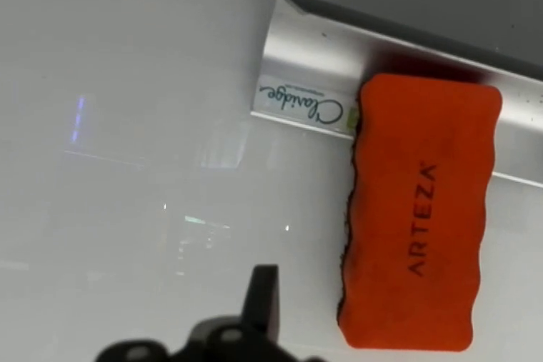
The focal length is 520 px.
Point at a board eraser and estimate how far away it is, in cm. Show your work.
Location: (421, 161)
Edges: (400, 348), (432, 79)
Size in pixels = √((432 - 400)² + (348 - 79)²) = 271 px
Real size ≈ 11.0 cm
Depth = focal length · real size / size in pixels = 520 · 11.0 / 271 = 21.1 cm
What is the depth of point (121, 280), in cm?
25.2
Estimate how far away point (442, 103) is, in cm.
20.9
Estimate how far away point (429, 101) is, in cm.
20.9
